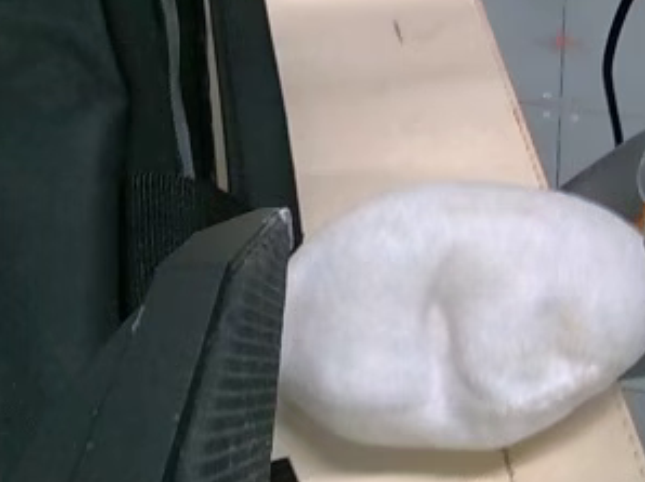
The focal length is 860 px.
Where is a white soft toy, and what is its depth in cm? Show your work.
Location: (462, 310)
Endpoints: (467, 449), (478, 185)
Size in the image = √((478 − 467)² + (449 − 185)²) = 264 px
Real size ≈ 6.2 cm
Distance from the camera = focal length × real size ÷ size in the image = 860 × 6.2 ÷ 264 = 20.2 cm
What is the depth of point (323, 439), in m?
0.183
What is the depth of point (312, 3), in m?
0.290
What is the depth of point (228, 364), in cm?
7.0
